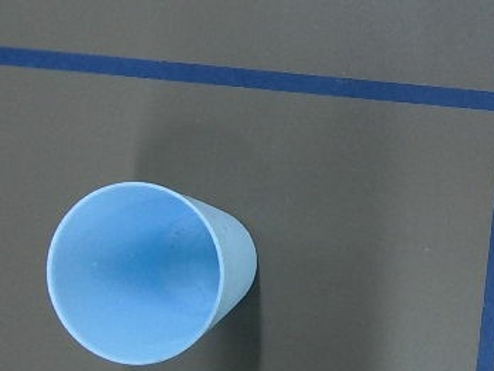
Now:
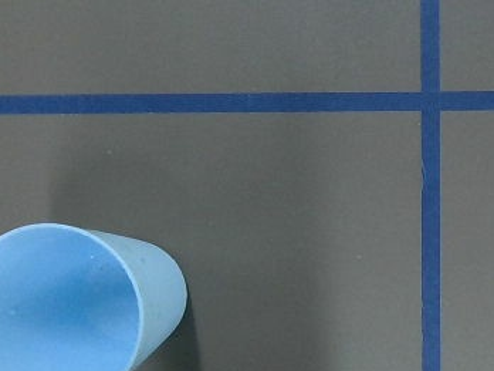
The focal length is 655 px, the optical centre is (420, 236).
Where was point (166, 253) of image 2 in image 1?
[242, 224]
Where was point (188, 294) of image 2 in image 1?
[257, 266]
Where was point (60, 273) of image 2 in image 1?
[141, 232]
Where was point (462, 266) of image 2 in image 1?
out of view
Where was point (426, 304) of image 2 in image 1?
[487, 304]
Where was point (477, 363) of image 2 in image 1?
out of view
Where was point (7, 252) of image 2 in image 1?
[101, 206]
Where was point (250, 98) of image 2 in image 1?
[339, 83]
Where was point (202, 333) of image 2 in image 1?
[266, 306]
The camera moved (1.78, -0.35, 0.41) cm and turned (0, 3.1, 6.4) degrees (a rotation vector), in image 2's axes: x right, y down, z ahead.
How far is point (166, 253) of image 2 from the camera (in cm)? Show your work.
Same point in image 1: (242, 224)
Lens distortion: small
Without the rotation = (242, 224) rotated by (0, -3.1, -6.4) degrees = (203, 246)
Parallax in x = 203 - 166 = 37 px
Pixels from centre = 203 - 420 = -217 px
Depth = (focal length * move right - pixels from centre * move ahead) / parallax = (655 * 1.78 - (-217) * 0.41) / 37 = (1165.9 - (-88.97)) / 37 = 1254.87 / 37 = 33.9 cm
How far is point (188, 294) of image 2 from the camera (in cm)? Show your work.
Same point in image 1: (257, 266)
Lens distortion: small
Without the rotation = (257, 266) rotated by (0, -3.1, -6.4) degrees = (223, 287)
Parallax in x = 223 - 188 = 35 px
Pixels from centre = 223 - 420 = -197 px
Depth = (focal length * move right - pixels from centre * move ahead) / parallax = (655 * 1.78 - (-197) * 0.41) / 35 = (1165.9 - (-80.77)) / 35 = 1246.67 / 35 = 35.6 cm
